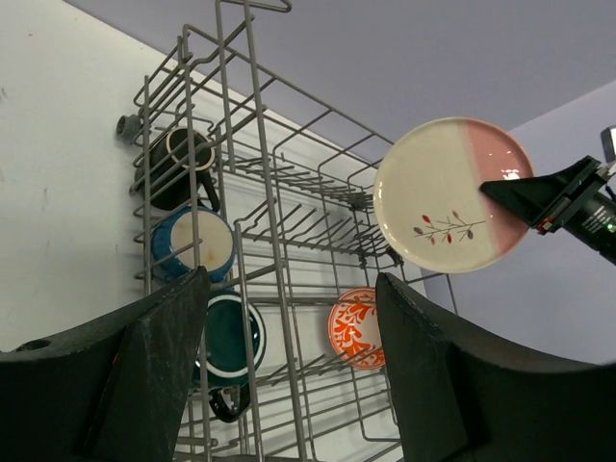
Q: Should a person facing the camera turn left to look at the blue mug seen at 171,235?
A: no
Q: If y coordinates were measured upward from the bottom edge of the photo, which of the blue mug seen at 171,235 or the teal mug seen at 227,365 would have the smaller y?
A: the teal mug
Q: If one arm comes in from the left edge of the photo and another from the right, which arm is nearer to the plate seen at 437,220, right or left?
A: right
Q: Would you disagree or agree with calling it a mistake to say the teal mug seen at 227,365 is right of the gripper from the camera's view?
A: agree
